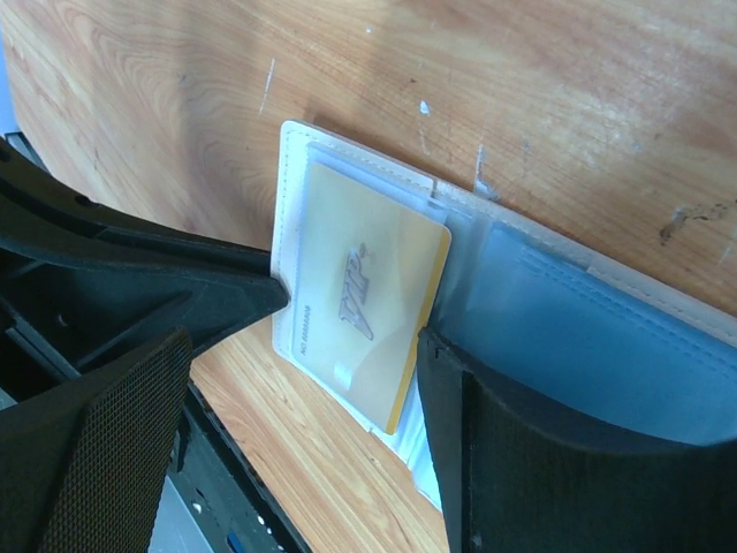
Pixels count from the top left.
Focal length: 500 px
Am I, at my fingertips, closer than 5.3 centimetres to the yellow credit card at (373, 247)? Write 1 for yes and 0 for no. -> 1
